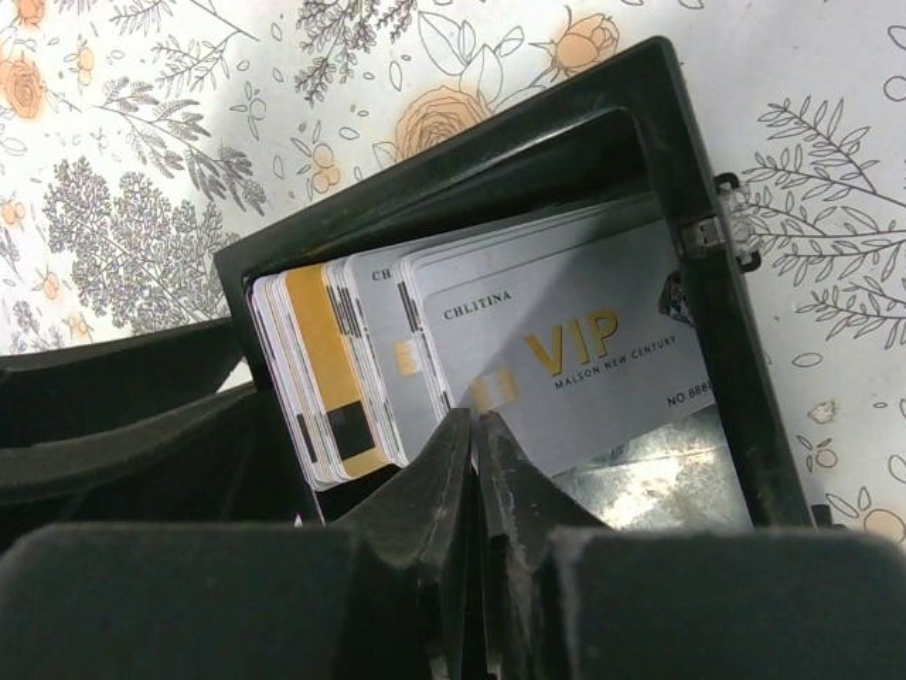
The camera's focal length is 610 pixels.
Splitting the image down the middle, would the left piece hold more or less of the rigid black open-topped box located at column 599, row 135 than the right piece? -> less
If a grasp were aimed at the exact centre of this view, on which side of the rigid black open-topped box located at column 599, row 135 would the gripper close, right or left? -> left
